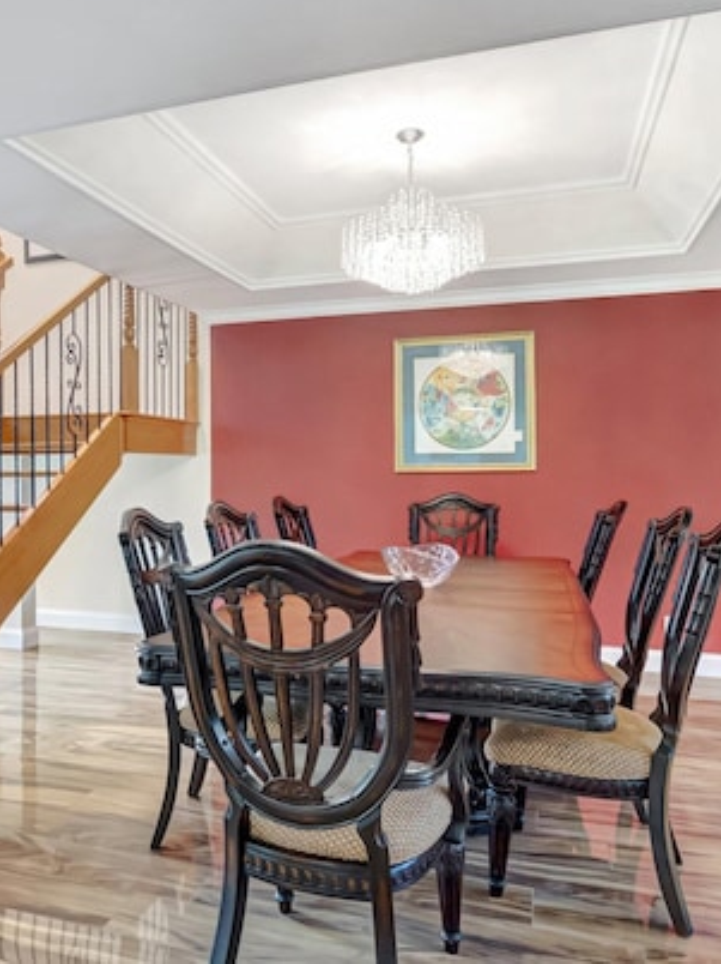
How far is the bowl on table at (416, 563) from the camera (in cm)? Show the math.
Edges: (384, 564), (460, 558)
Real span: about 29.7 cm
Span in pixels = sqrt((460 - 384)^2 + (564 - 558)^2) = 76 px
Focal length: about 790 px
Depth = focal length * real span / span in pixels = 790 * 29.7 / 76 = 308.7 cm
